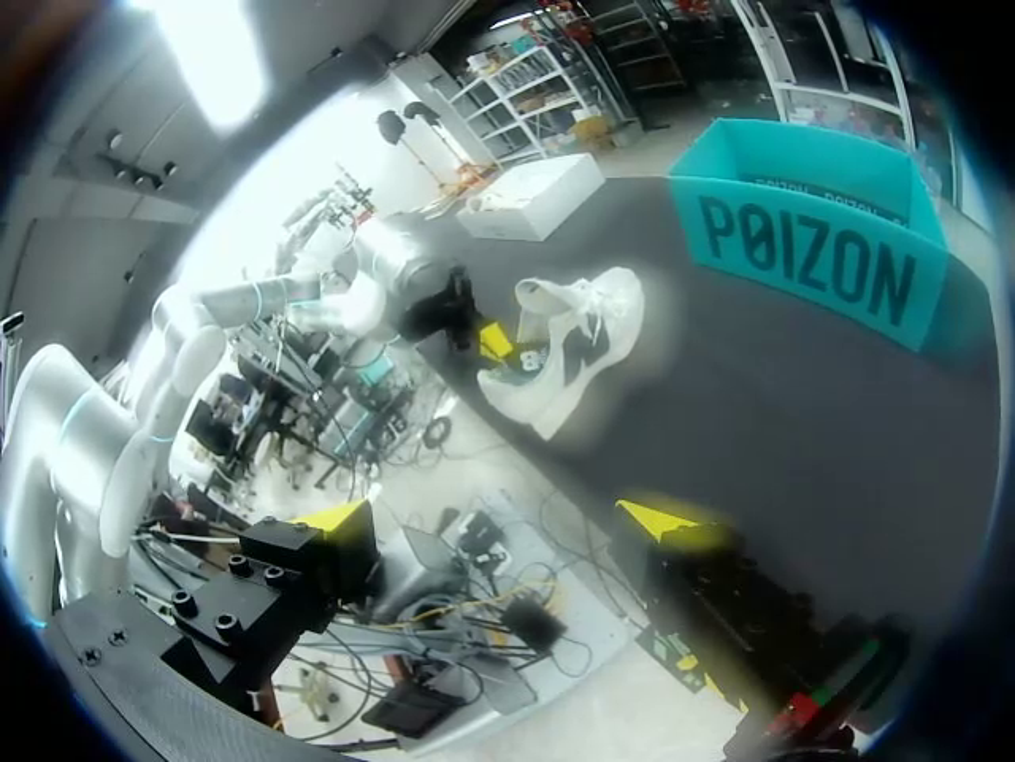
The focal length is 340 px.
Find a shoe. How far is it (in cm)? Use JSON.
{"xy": [582, 324], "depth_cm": 39.5}
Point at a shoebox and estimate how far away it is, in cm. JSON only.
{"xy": [536, 194], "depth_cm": 69.8}
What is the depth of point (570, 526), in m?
1.074
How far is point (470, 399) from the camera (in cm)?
58.0
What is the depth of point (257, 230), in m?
3.249
